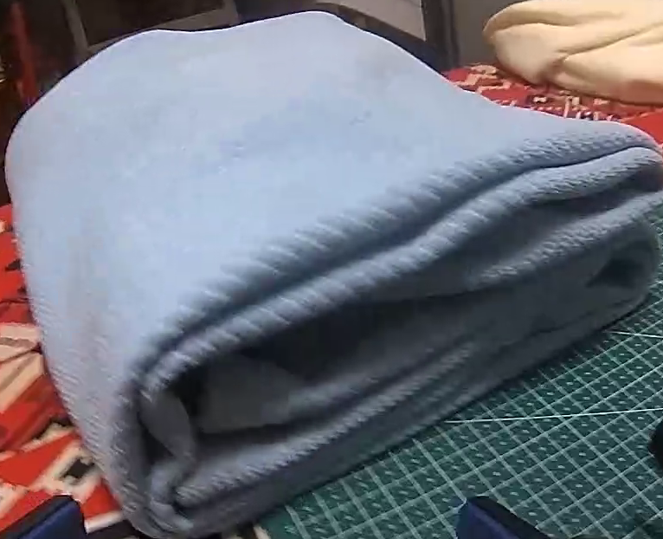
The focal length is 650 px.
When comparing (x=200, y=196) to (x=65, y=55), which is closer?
(x=200, y=196)

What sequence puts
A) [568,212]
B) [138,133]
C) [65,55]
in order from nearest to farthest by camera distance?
1. [568,212]
2. [138,133]
3. [65,55]

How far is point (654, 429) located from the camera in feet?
0.668

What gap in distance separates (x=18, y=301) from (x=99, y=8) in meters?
1.471

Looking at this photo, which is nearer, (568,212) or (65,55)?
(568,212)

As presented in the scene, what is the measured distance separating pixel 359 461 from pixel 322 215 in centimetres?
8.5

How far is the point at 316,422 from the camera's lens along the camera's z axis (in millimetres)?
193

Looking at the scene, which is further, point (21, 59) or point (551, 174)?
point (21, 59)

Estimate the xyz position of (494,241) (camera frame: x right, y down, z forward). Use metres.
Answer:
(0.052, -0.010, 0.200)

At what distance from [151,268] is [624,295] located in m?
0.193

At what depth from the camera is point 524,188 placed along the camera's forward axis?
196mm

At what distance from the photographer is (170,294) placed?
0.529ft

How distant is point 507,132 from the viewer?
220mm

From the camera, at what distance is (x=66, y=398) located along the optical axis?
0.193 m

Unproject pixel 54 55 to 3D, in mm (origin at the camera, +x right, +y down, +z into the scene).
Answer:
(-606, -499, 1303)

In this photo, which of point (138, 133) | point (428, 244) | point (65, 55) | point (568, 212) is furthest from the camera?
point (65, 55)

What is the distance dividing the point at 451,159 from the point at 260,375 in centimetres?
8.7

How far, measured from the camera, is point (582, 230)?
0.215 m

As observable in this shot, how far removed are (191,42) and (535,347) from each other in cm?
24.7

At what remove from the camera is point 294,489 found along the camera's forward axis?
0.646 feet

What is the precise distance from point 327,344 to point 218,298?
0.142 feet

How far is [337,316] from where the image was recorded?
0.623ft

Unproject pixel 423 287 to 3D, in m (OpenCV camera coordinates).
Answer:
(0.028, 0.005, 0.194)
